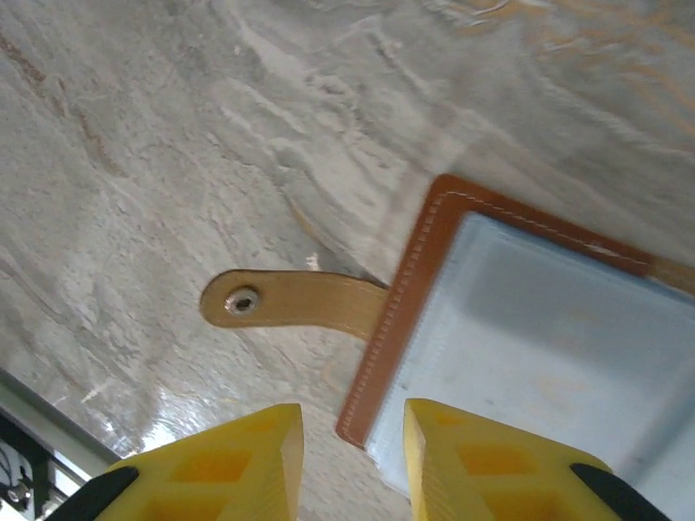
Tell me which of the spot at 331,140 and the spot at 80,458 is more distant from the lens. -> That would be the spot at 80,458.
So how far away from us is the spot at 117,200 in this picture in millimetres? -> Its depth is about 177 mm.
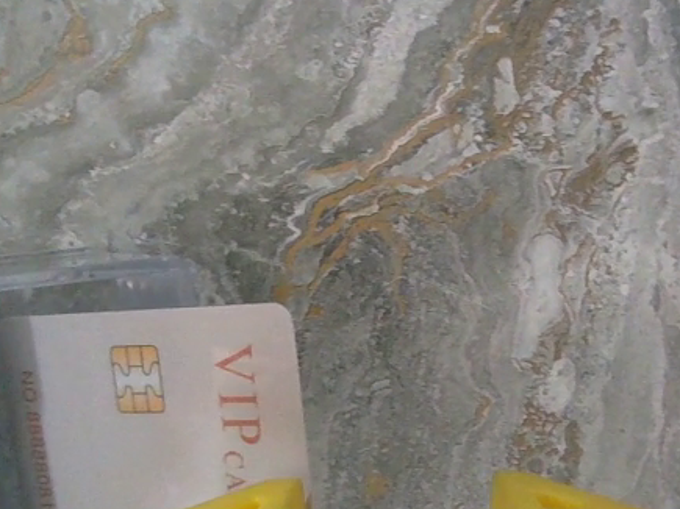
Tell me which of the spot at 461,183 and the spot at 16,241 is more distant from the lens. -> That would be the spot at 461,183.
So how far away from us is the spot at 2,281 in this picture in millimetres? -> Its depth is about 98 mm.
